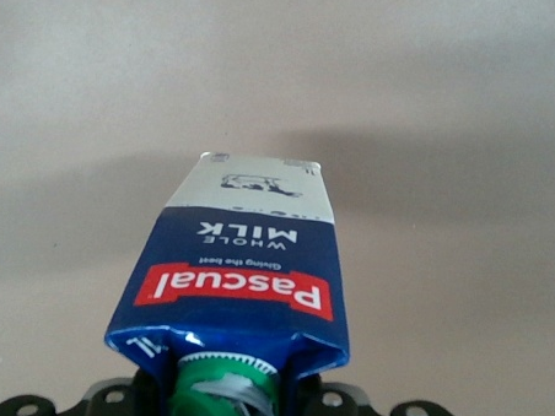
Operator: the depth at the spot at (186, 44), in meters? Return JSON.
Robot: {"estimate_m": 0.412}
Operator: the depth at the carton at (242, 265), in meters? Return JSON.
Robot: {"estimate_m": 0.138}
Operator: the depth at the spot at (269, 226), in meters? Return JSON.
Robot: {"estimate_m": 0.160}
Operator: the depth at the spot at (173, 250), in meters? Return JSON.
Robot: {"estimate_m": 0.142}
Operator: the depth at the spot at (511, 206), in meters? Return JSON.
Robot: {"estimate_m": 0.460}
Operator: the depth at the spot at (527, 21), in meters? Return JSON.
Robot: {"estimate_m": 0.410}
